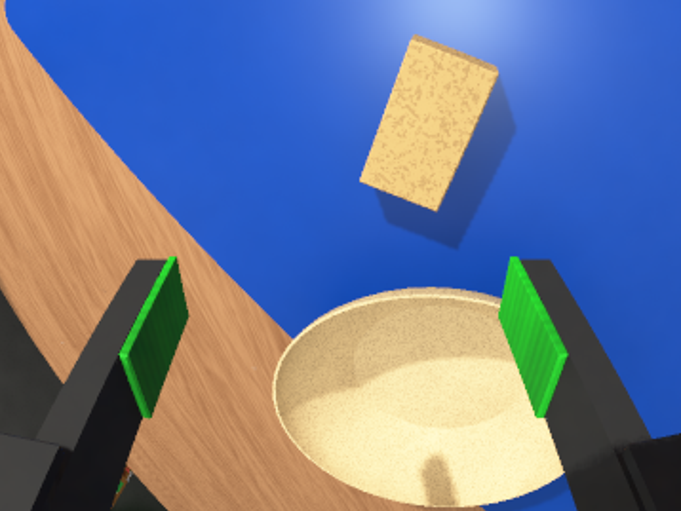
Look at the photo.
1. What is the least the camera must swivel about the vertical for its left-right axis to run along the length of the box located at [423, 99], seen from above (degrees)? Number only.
73
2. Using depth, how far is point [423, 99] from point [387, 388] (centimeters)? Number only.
17.5
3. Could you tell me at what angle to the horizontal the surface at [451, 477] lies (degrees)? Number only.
50
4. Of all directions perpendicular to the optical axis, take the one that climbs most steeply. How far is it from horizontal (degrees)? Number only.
36
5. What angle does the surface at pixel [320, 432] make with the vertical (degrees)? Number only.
38
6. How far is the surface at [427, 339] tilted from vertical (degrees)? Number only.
90
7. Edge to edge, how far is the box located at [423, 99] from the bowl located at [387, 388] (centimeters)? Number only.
3.2
